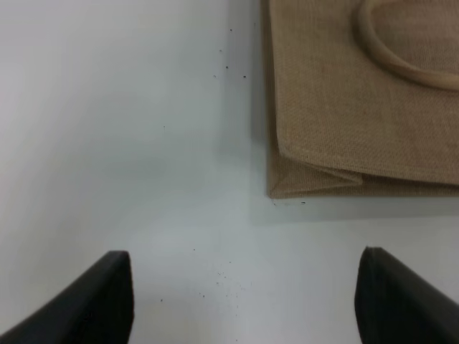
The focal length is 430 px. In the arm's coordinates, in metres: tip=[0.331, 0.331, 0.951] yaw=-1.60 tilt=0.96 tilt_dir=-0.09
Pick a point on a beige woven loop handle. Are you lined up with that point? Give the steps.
Beige woven loop handle: at (429, 78)
Spot straight below the gripper: below the image
Offset right in the image ≈ 0.205 m
Offset up in the image ≈ 0.264 m
Image right, in the arm's axes = (cos(yaw), sin(yaw)) = (cos(-1.60), sin(-1.60)) = (-0.029, -1.000)
Image up, in the arm's axes = (-sin(yaw), cos(yaw)) = (1.000, -0.029)
Move = offset right × image right + offset up × image up = 0.205 × (-0.029, -1.000) + 0.264 × (1.000, -0.029) = (0.258, -0.213) m
New position = tip + move = (0.331, 0.331) + (0.258, -0.213) = (0.589, 0.118) m
Distance to move = √(0.258² + (-0.213)²) = 0.335 m
Lined up (within 0.02 m)? 0.335 ≥ 0.02, so no
